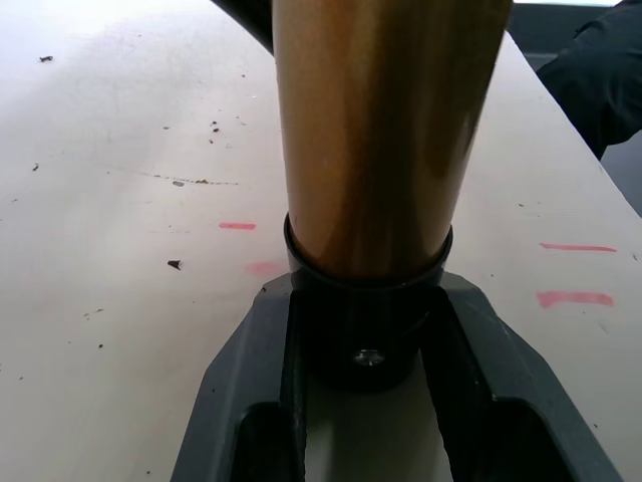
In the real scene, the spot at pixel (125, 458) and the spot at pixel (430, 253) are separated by 7.4 cm, point to point.
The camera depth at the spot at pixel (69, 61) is 20.0 cm.
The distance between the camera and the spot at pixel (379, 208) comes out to 5.8 cm.
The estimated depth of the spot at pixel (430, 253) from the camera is 6.6 cm.
